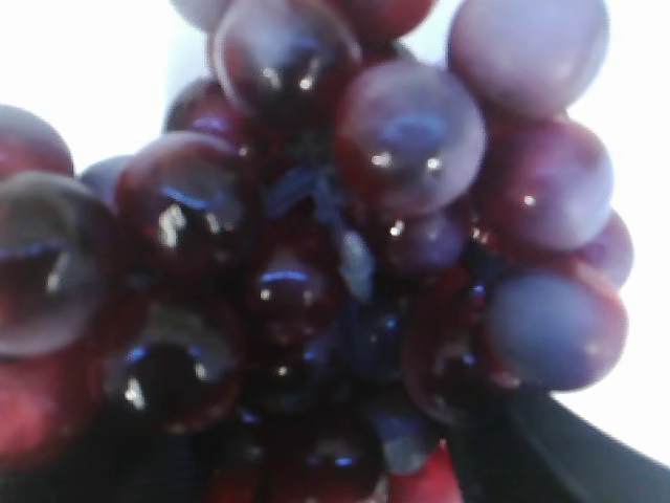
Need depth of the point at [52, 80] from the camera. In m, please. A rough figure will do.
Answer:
0.10 metres
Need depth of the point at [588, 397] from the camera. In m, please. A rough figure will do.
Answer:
0.15 metres
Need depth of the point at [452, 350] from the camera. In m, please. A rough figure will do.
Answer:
0.08 metres
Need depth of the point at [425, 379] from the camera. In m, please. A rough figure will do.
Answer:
0.09 metres
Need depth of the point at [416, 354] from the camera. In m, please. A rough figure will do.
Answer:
0.09 metres
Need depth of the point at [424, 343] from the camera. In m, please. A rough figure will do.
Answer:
0.09 metres
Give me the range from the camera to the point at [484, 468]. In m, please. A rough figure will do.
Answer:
0.08 metres
